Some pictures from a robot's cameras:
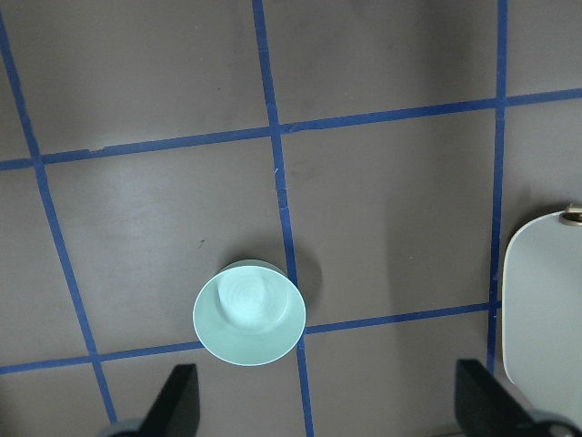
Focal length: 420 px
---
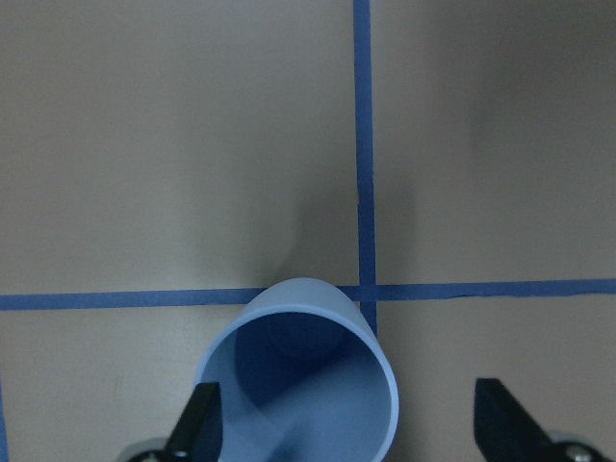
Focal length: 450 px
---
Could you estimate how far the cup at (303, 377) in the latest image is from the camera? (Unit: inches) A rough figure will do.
10
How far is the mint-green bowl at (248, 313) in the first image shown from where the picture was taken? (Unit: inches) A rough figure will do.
19
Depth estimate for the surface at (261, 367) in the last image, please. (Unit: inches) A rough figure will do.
9
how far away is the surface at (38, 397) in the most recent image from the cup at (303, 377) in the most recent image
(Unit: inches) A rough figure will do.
7
